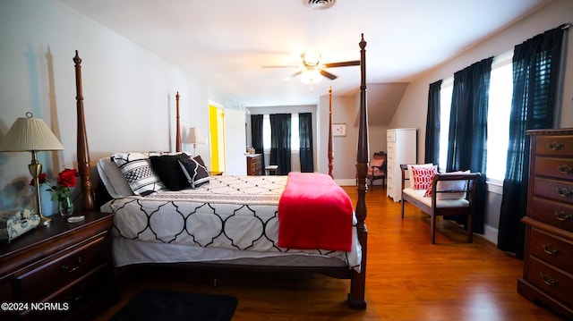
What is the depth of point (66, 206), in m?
1.67
